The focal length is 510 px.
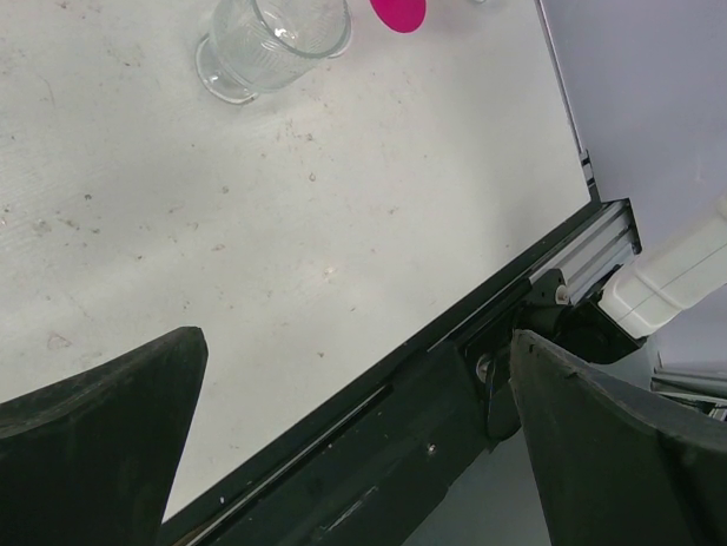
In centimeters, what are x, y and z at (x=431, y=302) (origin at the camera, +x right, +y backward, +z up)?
(6.9, -51.2, -3.0)

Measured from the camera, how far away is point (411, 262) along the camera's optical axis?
0.498 metres

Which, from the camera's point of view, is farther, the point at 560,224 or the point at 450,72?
the point at 560,224

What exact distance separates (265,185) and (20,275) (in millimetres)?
178

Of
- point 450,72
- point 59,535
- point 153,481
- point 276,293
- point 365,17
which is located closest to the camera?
point 59,535

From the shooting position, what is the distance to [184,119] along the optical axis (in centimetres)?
37.4

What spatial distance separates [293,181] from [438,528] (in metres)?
0.367

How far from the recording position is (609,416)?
3.37 inches

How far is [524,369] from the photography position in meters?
0.134

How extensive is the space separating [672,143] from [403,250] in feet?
1.412

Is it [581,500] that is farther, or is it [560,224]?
[560,224]

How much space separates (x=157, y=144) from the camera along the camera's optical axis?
14.27 inches

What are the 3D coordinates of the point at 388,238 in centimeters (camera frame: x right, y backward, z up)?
(2.4, -48.1, 3.2)

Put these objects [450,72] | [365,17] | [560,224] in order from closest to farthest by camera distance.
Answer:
1. [365,17]
2. [450,72]
3. [560,224]

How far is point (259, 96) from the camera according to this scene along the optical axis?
0.410m

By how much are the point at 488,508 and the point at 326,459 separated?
0.743 ft

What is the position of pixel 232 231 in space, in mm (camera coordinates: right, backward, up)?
(-100, -393, 32)

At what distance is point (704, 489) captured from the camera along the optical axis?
60mm

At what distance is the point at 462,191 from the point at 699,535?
1.641 feet

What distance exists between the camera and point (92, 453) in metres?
0.091

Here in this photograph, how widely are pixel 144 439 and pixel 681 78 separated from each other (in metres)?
0.727

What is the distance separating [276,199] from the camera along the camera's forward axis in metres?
0.416
